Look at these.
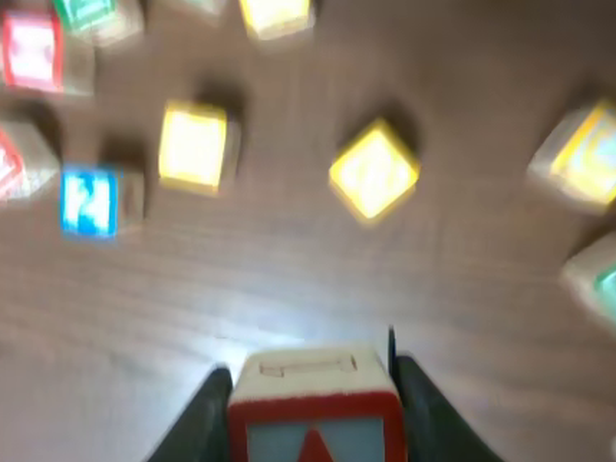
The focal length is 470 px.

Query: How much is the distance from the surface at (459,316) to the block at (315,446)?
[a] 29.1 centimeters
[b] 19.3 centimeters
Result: [b] 19.3 centimeters
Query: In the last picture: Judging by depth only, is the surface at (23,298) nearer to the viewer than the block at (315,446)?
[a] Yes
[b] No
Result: [b] No
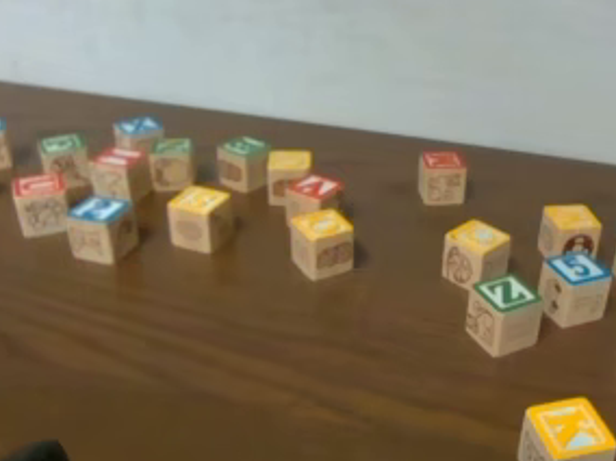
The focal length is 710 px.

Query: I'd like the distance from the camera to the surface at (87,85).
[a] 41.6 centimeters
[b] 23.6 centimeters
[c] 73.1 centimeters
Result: [c] 73.1 centimeters
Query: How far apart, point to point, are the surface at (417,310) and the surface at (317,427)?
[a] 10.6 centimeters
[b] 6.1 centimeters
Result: [a] 10.6 centimeters
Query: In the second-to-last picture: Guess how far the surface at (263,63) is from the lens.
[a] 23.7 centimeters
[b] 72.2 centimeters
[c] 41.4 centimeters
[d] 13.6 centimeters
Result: [a] 23.7 centimeters
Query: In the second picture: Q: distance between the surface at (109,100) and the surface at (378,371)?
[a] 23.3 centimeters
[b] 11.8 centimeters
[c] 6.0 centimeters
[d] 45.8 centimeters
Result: [d] 45.8 centimeters
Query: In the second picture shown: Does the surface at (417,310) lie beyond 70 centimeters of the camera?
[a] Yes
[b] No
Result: [b] No
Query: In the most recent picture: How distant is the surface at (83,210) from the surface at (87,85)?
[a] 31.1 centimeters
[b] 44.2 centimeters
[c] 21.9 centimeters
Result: [a] 31.1 centimeters
